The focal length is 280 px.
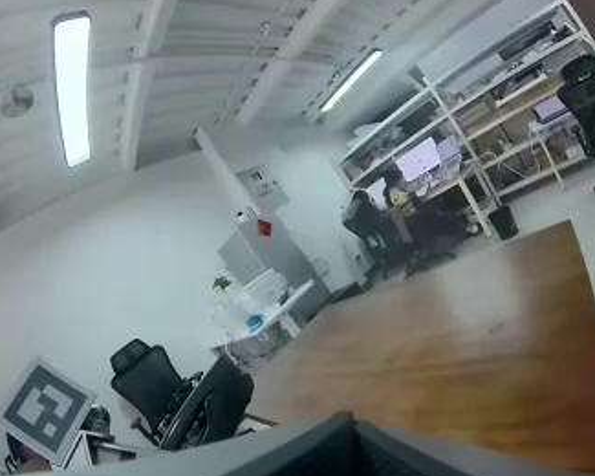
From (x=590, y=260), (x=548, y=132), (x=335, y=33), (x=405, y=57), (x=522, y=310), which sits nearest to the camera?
(x=522, y=310)

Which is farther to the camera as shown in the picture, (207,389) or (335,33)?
(335,33)

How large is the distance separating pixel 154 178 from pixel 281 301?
76.56 inches

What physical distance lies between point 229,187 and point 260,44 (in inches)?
59.05

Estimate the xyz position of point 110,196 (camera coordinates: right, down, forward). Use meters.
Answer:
(-1.784, -0.422, 2.492)

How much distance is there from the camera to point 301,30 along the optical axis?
7.746ft

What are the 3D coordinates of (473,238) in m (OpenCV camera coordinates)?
(1.845, -0.032, 2.552)

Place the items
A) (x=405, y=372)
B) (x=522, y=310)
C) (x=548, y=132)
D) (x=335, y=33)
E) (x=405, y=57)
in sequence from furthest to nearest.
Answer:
(x=405, y=57) → (x=335, y=33) → (x=548, y=132) → (x=405, y=372) → (x=522, y=310)

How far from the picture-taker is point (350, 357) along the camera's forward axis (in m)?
0.582

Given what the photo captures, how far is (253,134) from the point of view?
3.504 meters

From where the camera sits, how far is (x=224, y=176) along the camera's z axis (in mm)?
3146

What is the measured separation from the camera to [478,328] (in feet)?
1.218

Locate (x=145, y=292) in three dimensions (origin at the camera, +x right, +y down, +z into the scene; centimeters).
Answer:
(-134.6, 43.9, 231.8)

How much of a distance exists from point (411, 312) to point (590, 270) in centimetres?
138.2

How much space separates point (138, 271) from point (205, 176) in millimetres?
1274

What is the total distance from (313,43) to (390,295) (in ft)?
10.076

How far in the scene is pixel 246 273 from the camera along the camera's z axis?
2613mm

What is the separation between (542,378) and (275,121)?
4220 millimetres

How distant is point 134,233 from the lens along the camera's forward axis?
2.471 m

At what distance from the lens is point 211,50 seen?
218.0cm

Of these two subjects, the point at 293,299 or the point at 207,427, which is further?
the point at 293,299

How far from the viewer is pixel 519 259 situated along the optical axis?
0.462 meters

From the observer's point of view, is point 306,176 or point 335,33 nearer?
point 335,33
